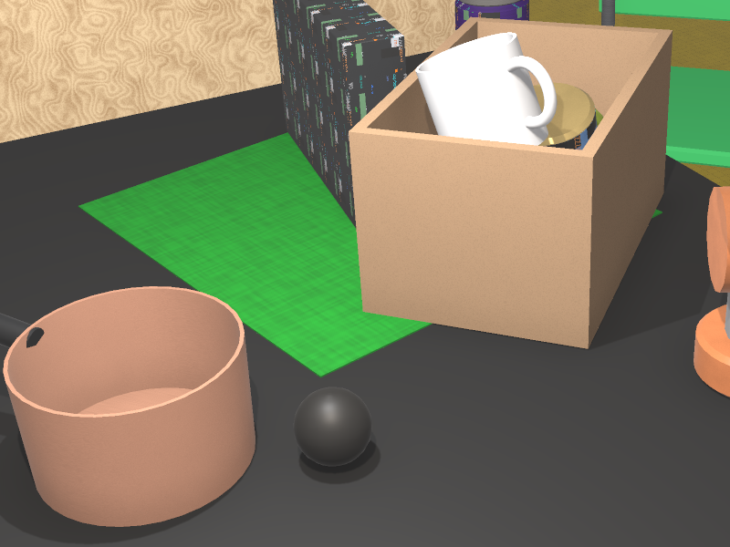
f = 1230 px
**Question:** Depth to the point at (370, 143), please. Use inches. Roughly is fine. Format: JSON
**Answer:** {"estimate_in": 39}

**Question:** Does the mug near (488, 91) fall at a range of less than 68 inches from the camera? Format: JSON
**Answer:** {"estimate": true}

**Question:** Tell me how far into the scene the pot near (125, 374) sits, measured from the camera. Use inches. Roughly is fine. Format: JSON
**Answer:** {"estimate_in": 38}

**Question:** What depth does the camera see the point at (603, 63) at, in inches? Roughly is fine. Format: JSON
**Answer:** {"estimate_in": 47}

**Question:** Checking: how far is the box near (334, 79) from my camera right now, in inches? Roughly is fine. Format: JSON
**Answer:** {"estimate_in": 46}

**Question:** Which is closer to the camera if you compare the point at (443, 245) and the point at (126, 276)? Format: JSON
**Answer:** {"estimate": "point at (443, 245)"}

